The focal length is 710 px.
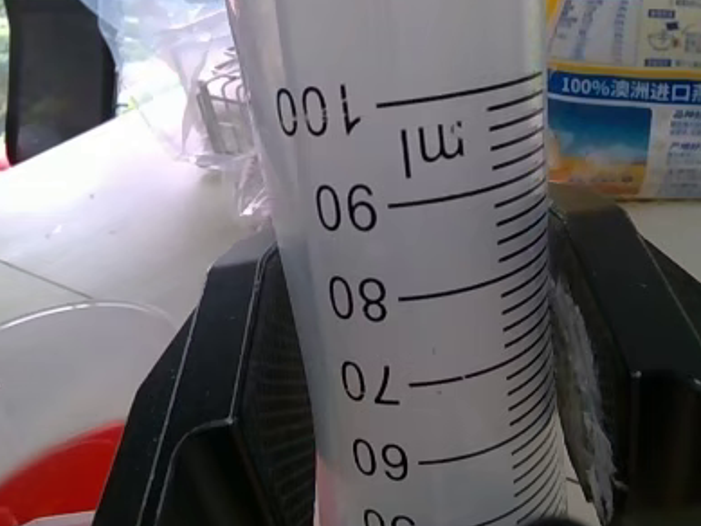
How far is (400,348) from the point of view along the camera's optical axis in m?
0.076

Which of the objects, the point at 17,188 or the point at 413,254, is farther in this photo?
the point at 17,188

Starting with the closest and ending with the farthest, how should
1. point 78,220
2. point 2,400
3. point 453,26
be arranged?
point 453,26 → point 2,400 → point 78,220

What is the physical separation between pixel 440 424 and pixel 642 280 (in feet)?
0.088

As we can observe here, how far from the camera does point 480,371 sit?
0.078 m

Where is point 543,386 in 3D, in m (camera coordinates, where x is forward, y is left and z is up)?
(0.084, -0.023, -0.014)

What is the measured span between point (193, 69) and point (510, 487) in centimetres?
47.4

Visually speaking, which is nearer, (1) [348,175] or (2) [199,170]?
(1) [348,175]

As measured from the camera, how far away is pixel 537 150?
0.244 ft

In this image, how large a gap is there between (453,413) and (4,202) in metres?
0.605

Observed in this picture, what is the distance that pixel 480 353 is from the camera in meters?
0.077

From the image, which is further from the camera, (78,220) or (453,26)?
(78,220)

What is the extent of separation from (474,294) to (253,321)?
0.076 ft

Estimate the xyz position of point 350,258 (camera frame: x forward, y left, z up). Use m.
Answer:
(0.073, 0.000, 0.000)

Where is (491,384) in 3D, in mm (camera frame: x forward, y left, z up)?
(79, -15, -13)

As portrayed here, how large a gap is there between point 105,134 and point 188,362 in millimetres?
702

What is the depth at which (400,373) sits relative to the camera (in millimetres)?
77

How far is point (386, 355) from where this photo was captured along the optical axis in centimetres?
7.7

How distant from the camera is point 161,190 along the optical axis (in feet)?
1.802

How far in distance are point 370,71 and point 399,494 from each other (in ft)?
0.159

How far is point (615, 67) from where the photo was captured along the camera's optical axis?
1.109 feet

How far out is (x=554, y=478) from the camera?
0.090 metres

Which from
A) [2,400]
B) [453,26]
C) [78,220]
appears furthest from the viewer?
[78,220]
